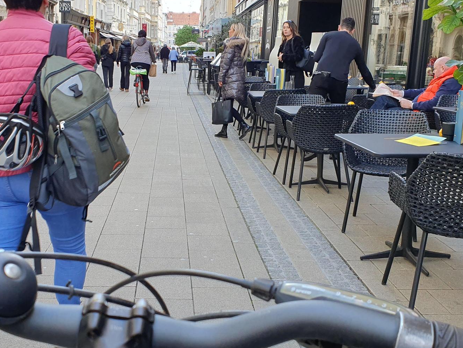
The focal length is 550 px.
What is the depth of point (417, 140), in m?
4.176
